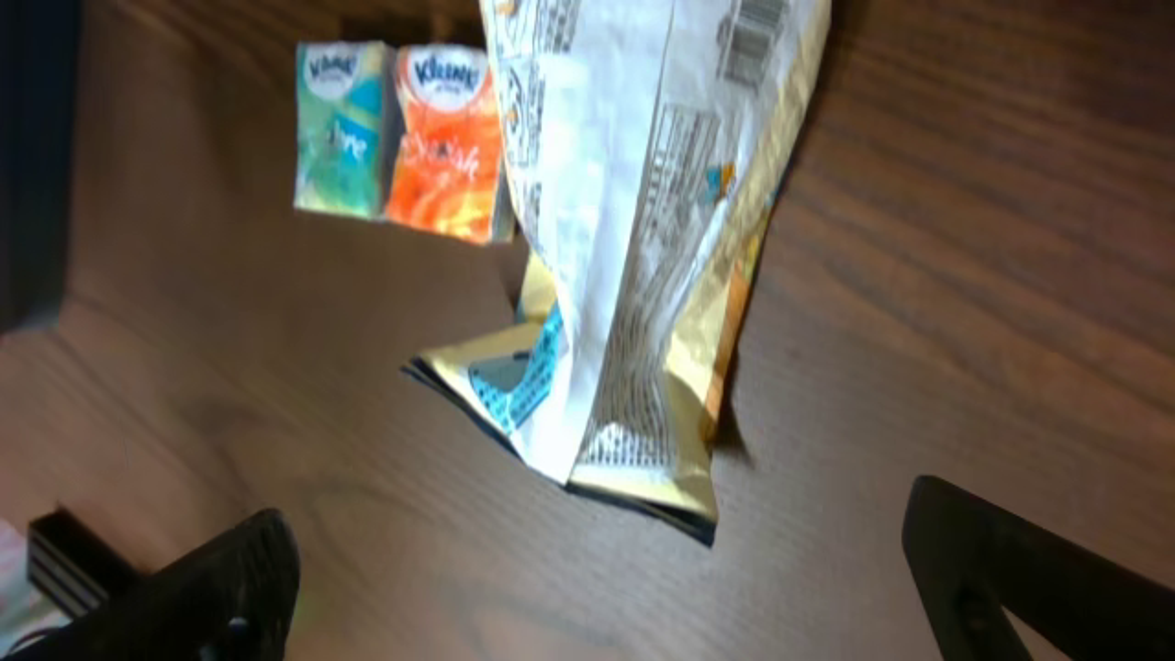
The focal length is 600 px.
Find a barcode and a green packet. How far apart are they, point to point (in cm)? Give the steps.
Barcode: at (744, 56), depth ≈ 17.2 cm
Green packet: at (344, 70), depth ≈ 24.9 cm
Offset across the image ≈ 15.0 cm
Depth offset = 24.9 - 17.2 = 7.7 cm
Distance = √(offset across the image² + depth offset²) = √(15.0² + 7.7²) = 16.9 cm
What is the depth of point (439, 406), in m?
0.301
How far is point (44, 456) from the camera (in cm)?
46.9
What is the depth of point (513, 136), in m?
0.194
